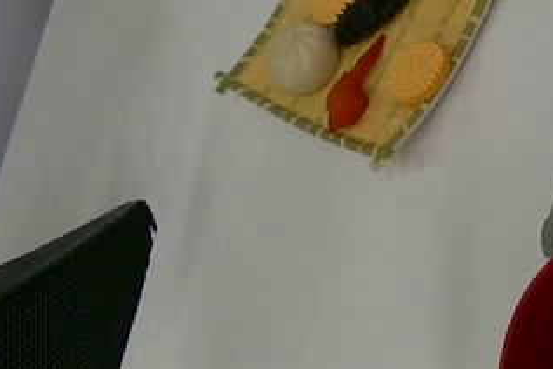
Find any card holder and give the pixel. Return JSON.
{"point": null}
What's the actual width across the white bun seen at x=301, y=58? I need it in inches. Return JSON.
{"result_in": 2.2}
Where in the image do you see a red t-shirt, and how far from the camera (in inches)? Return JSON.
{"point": null, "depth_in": null}
